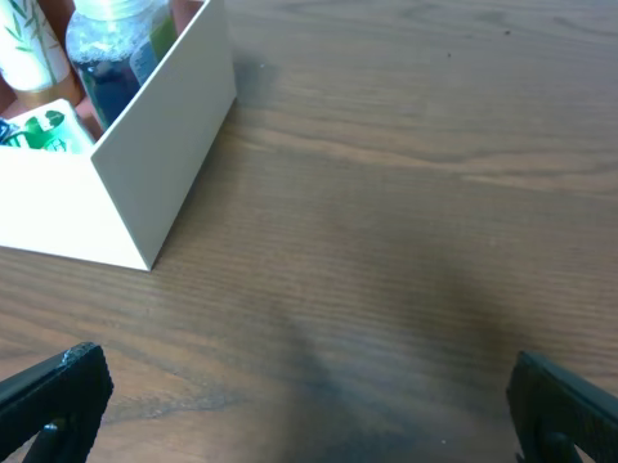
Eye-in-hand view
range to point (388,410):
20.3 cm
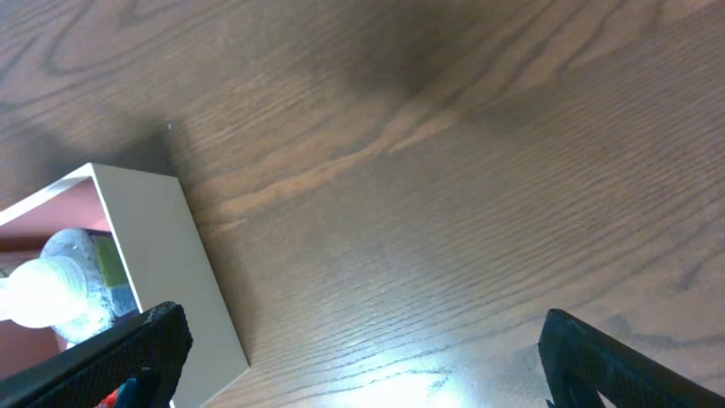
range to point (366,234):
30.8 cm
